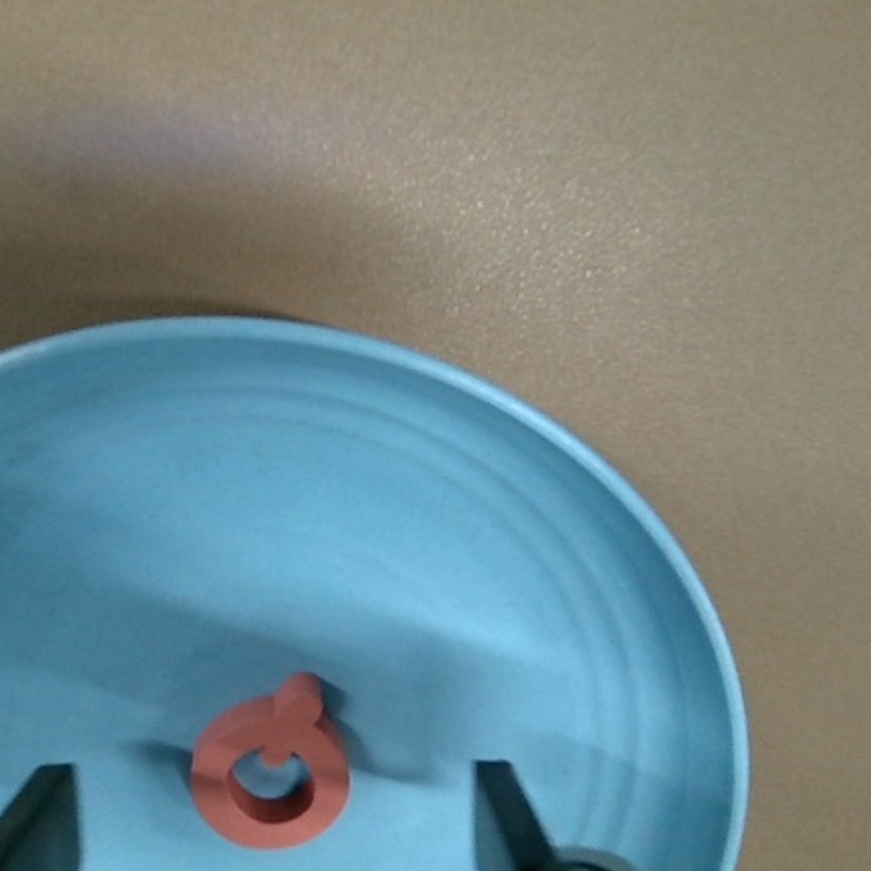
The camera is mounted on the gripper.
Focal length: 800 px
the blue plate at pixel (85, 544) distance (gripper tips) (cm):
6.3
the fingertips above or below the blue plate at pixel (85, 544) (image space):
below
